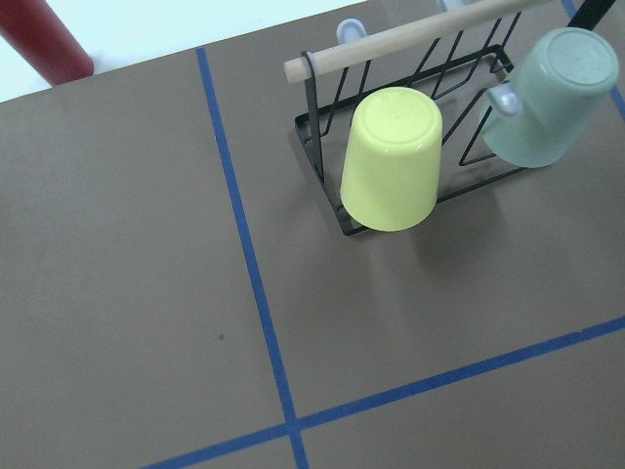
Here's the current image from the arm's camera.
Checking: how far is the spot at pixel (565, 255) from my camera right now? 0.427 m
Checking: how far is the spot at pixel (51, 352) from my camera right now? 0.423 m
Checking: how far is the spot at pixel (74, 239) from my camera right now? 0.448 m
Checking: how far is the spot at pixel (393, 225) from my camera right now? 0.341 m
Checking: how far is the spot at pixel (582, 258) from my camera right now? 0.426 m
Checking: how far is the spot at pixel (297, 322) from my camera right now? 0.420 m
